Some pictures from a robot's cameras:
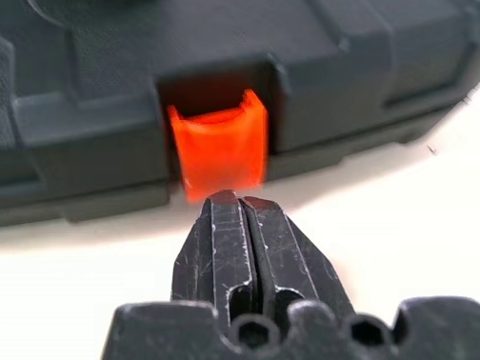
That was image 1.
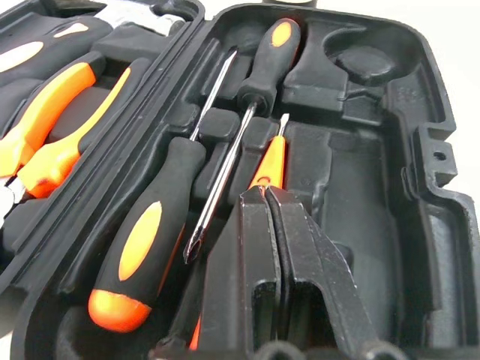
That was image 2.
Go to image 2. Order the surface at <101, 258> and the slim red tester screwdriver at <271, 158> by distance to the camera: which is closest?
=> the surface at <101, 258>
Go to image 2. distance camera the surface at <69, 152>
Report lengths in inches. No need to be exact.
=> 5 inches
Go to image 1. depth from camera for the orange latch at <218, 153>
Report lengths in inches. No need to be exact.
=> 4 inches
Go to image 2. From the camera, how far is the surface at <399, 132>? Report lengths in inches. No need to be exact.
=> 6 inches
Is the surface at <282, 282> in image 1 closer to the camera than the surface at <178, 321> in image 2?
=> yes
